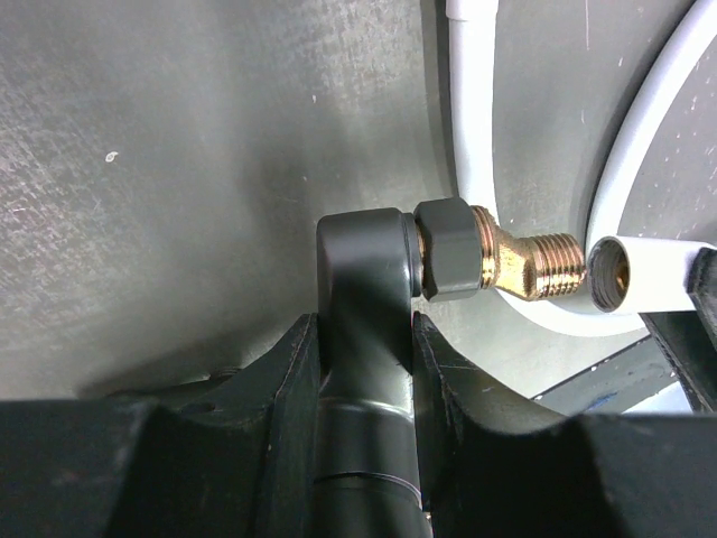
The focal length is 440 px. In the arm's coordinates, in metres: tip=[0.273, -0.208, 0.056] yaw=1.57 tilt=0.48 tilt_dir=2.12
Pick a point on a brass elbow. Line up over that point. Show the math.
Brass elbow: pixel (536, 268)
Spot straight below the gripper: (366, 326)
Offset right in the image: about 0.042 m
Offset up in the image: about 0.029 m
Image right, in the arm's axes = (cos(yaw), sin(yaw)) = (cos(1.57), sin(1.57)) = (0.001, 1.000)
Image up, in the arm's axes = (-sin(yaw), cos(yaw)) = (-1.000, 0.001)
Move = offset right * image right + offset up * image up = 0.042 * (0.001, 1.000) + 0.029 * (-1.000, 0.001) = (-0.029, 0.042) m
New position = tip + move = (0.273, -0.208) + (-0.029, 0.042) = (0.244, -0.166) m
Length of the move = sqrt((-0.029)^2 + 0.042^2) = 0.051 m
Lined up already (within 0.02 m)? 0.051 >= 0.02, so no
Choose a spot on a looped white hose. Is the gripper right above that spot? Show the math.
Looped white hose: pixel (472, 17)
Spot straight below the gripper: (366, 326)
Offset right in the image: about 0.045 m
Offset up in the image: about 0.088 m
Image right, in the arm's axes = (cos(yaw), sin(yaw)) = (cos(1.57), sin(1.57)) = (0.001, 1.000)
Image up, in the arm's axes = (-sin(yaw), cos(yaw)) = (-1.000, 0.001)
Move = offset right * image right + offset up * image up = 0.045 * (0.001, 1.000) + 0.088 * (-1.000, 0.001) = (-0.088, 0.045) m
New position = tip + move = (0.273, -0.208) + (-0.088, 0.045) = (0.185, -0.163) m
Length of the move = sqrt((-0.088)^2 + 0.045^2) = 0.099 m
Lined up (within 0.02 m)? 0.099 >= 0.02, so no
